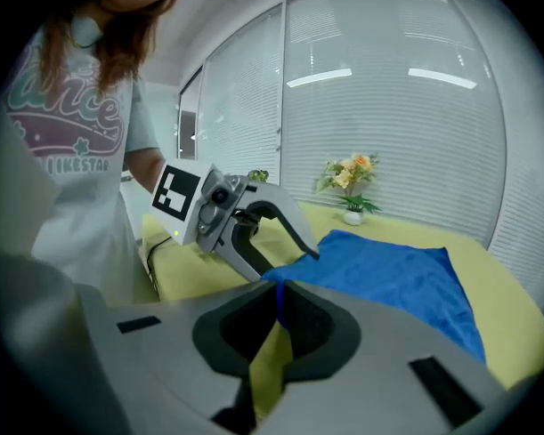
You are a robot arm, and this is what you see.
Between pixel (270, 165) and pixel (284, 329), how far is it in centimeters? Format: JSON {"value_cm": 74.5}
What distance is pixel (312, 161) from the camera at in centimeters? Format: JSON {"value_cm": 58.7}
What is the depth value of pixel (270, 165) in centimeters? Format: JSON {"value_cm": 73.2}
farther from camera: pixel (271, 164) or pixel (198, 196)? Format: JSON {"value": "pixel (271, 164)"}
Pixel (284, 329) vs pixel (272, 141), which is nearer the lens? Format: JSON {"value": "pixel (284, 329)"}
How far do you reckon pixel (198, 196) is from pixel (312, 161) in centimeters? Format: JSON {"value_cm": 57.9}
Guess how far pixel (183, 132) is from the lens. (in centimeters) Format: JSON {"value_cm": 176.7}
